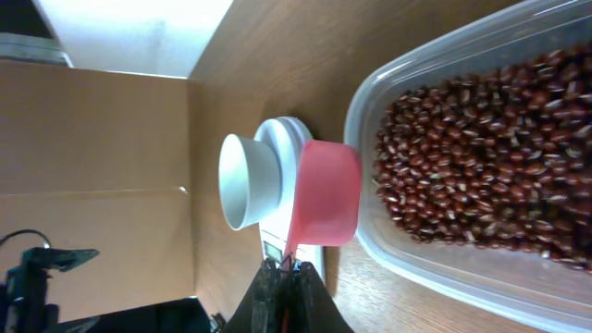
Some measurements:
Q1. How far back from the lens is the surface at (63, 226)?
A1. 94.1cm.

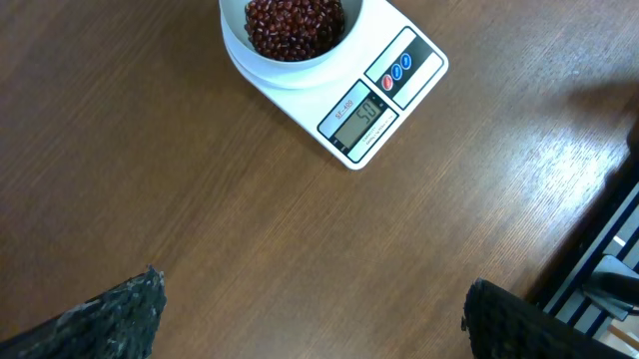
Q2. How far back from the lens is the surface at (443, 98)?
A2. 34.7cm.

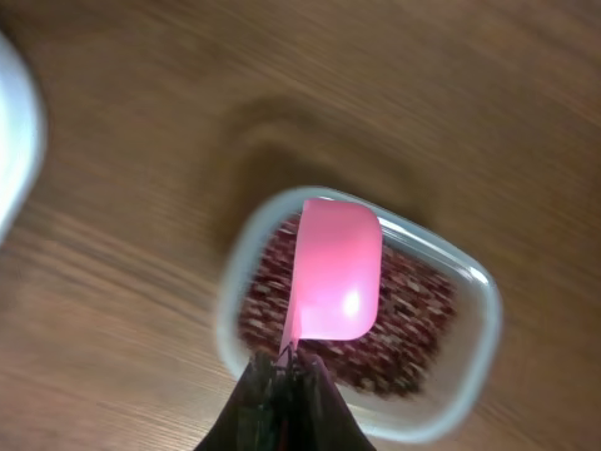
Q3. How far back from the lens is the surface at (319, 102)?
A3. 29.7cm.

